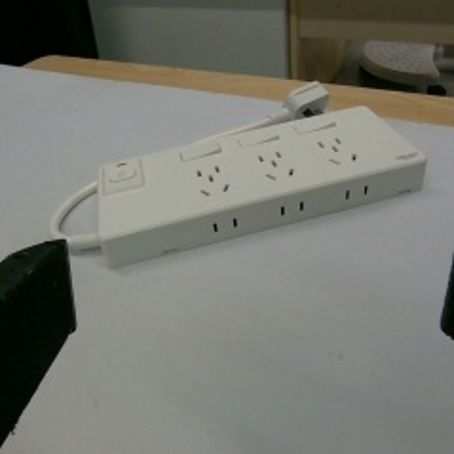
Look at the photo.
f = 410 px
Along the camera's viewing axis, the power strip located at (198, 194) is 0.262 m out.
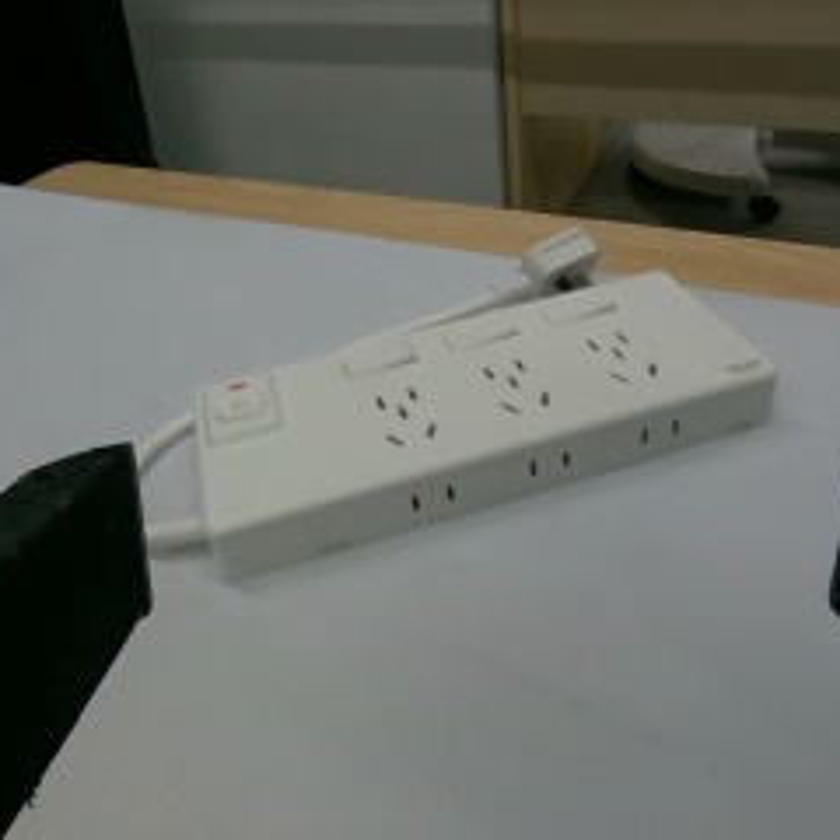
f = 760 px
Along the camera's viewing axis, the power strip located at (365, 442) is 0.272 m out.
